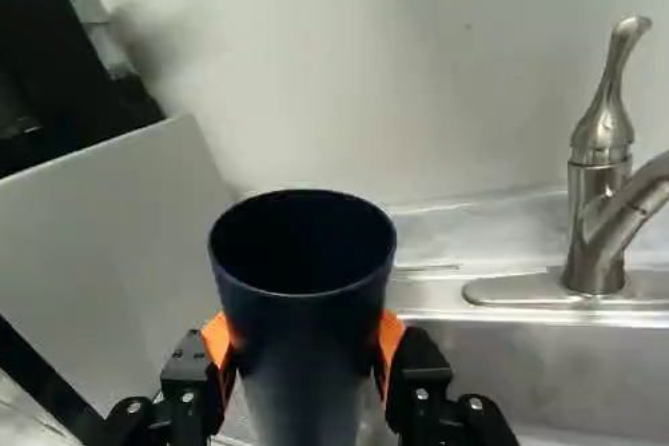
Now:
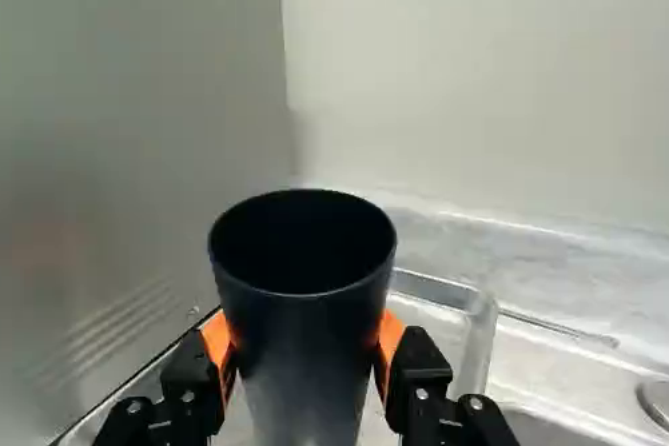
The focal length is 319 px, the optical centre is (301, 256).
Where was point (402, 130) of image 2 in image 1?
[301, 179]
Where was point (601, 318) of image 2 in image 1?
[450, 254]
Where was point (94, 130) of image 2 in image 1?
[130, 244]
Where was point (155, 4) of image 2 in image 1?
[141, 177]
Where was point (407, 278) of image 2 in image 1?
hidden
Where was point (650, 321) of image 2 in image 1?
[475, 247]
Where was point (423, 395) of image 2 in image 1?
on the gripper
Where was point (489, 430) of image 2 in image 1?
on the gripper
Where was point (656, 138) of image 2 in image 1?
[427, 146]
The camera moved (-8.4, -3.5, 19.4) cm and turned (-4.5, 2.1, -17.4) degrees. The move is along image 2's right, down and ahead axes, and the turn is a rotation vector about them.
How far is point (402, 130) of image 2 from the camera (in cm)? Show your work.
In image 1: (301, 179)
Lens distortion: small
Without the rotation = (301, 179) rotated by (4.5, -2.1, 17.4) degrees = (317, 154)
Disparity in x = 317 − 402 = -85 px
Pixels from centre = 317 − 301 = 16 px
Depth = (focal length × move right − pixels from centre × move ahead) / disparity = (319 × (-8.4) − 16 × 19.4) / (-85) = (-2679.6 − 310.4) / (-85) = -2990 / (-85) = 35.2 cm
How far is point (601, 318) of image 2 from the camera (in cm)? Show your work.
In image 1: (450, 254)
Lens distortion: too large to triangulate
Depth ≈ 30.1 cm
